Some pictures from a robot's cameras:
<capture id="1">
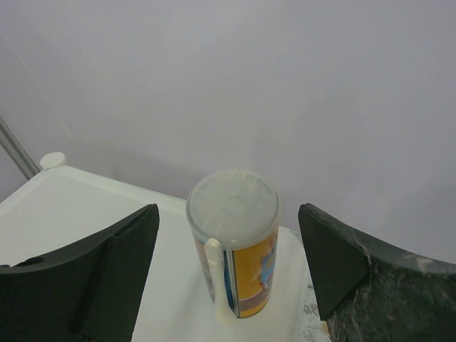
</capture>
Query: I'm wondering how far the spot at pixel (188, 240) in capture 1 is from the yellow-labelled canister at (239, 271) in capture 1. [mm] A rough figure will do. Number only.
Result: 144
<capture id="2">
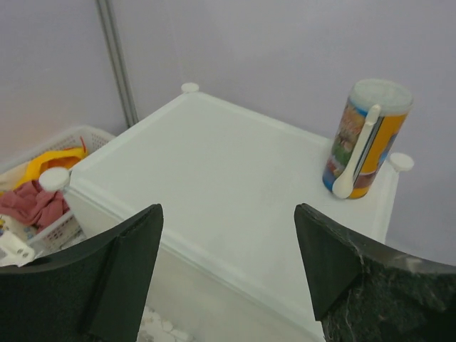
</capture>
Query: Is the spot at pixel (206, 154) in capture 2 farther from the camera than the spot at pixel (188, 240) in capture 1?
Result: yep
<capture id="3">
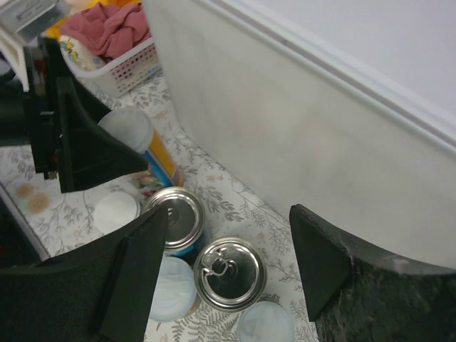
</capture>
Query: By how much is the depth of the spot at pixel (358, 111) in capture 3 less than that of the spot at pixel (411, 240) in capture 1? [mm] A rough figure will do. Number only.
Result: 248
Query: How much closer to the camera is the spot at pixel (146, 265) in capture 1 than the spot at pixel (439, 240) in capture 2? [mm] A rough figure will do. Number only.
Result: 488
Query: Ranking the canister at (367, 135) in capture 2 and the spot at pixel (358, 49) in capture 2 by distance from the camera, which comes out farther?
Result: spot at pixel (358, 49) in capture 2
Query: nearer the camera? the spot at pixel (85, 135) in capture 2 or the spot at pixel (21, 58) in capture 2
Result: spot at pixel (21, 58) in capture 2
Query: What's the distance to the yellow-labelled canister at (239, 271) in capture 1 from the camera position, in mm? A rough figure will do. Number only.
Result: 196
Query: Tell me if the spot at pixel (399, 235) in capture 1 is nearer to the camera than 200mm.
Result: nope
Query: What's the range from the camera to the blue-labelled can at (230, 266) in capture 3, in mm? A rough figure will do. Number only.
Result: 328
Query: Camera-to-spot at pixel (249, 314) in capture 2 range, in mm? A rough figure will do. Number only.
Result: 302
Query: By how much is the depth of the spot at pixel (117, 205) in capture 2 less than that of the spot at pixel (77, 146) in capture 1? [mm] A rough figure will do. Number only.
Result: 276
